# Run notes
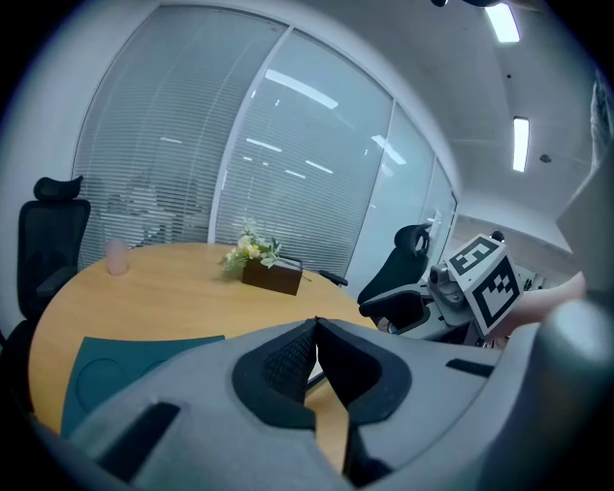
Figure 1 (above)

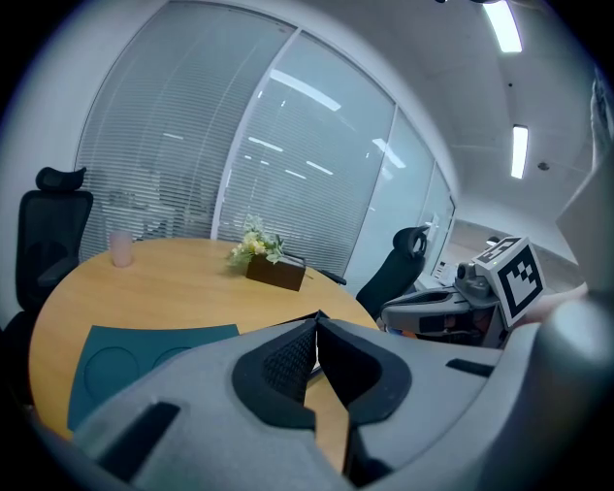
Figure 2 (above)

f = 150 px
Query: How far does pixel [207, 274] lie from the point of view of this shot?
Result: Approx. 43.2 centimeters
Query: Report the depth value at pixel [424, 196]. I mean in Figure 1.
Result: Approx. 157.7 centimeters
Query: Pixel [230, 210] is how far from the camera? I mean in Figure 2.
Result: Approx. 76.7 centimeters
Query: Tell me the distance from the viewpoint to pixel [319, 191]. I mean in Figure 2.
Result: Approx. 96.9 centimeters
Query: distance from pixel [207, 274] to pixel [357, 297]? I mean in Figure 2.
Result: Approx. 92.5 centimeters
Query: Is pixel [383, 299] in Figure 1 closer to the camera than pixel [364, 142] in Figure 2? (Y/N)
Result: Y
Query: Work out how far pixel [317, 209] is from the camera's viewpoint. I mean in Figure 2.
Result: Approx. 100.5 centimeters
